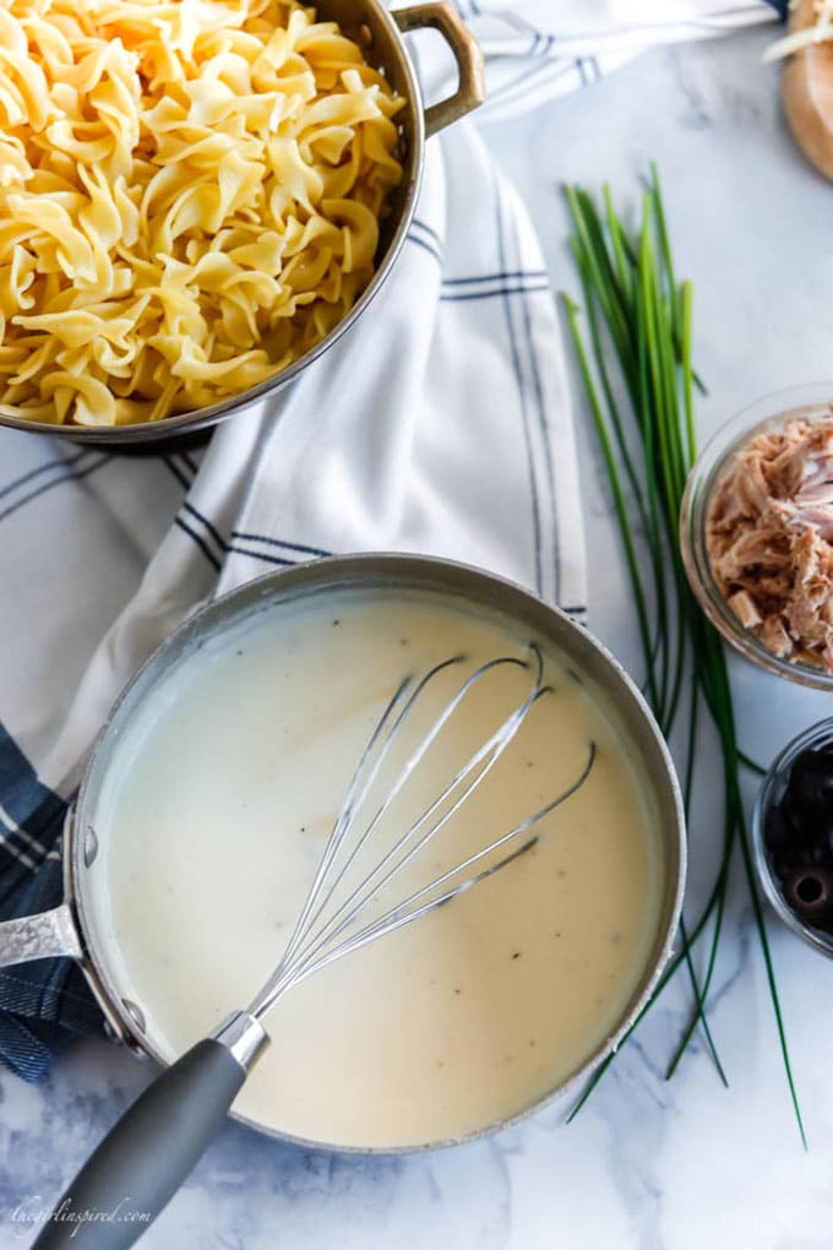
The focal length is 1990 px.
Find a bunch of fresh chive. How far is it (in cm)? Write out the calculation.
Pixel: (644, 504)
Opposite edges: (606, 189), (802, 1134)
Size in pixels = sqrt((802 - 606)^2 + (1134 - 189)^2) = 965 px
True size: about 36.2 cm
Distance = focal length * true size / size in pixels = 1990 * 36.2 / 965 = 74.7 cm
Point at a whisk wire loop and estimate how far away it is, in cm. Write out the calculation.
Pixel: (424, 898)
Opposite edges: (261, 1014), (540, 657)
Size in pixels = sqrt((540 - 261)^2 + (1014 - 657)^2) = 453 px
True size: about 15.1 cm
Distance = focal length * true size / size in pixels = 1990 * 15.1 / 453 = 66.3 cm
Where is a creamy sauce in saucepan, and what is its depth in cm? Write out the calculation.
Pixel: (272, 820)
Opposite edges: (142, 710), (606, 1036)
Size in pixels = sqrt((606 - 142)^2 + (1036 - 710)^2) = 567 px
True size: about 18.8 cm
Distance = focal length * true size / size in pixels = 1990 * 18.8 / 567 = 66.0 cm
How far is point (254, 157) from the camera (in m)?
0.67
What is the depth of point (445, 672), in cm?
68.0
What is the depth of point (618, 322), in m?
0.75
